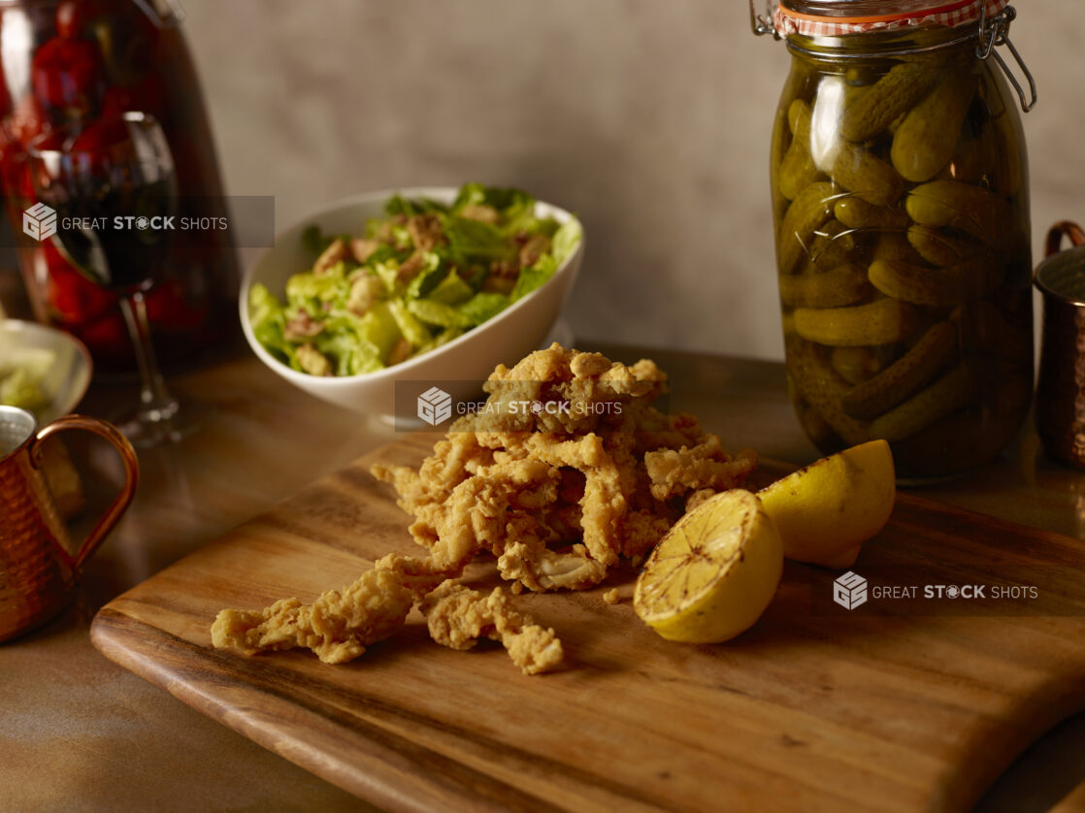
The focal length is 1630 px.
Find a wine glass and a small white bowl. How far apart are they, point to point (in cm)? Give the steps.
Wine glass: at (118, 239), depth ≈ 88.4 cm
Small white bowl: at (439, 362), depth ≈ 87.0 cm
Difference across the image ≈ 18.8 cm
Depth difference = 88.4 - 87.0 = 1.4 cm
Total distance = √(difference across the image² + depth difference²) = √(18.8² + 1.4²) = 18.9 cm
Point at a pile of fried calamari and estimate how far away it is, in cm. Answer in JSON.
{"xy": [515, 508], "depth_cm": 75.0}
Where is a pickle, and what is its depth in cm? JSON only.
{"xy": [857, 323], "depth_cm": 75.2}
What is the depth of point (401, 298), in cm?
92.6
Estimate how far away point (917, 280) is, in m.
0.737
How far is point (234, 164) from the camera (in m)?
1.224
